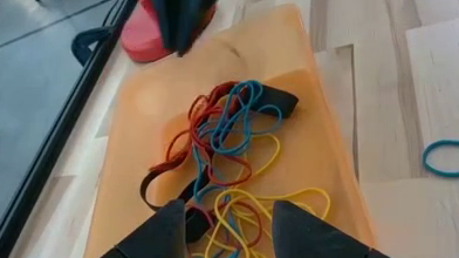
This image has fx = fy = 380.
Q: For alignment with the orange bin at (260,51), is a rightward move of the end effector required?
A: yes
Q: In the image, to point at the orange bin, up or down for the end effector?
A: up
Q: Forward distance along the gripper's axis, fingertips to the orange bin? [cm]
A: approximately 28.7 centimetres
